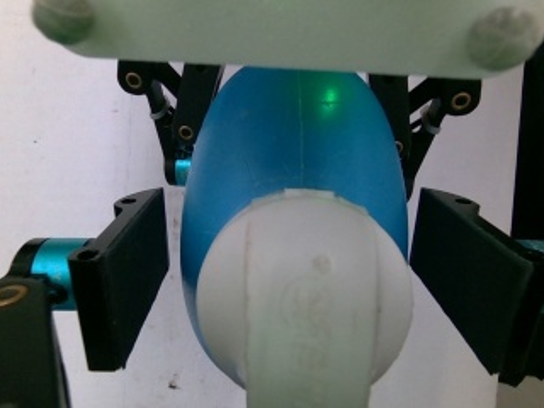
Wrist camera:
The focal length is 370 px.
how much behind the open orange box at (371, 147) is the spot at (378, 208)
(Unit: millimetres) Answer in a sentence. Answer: This photo doesn't show any open orange box.
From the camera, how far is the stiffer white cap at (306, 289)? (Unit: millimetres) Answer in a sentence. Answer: The depth of the stiffer white cap at (306, 289) is 60 mm.
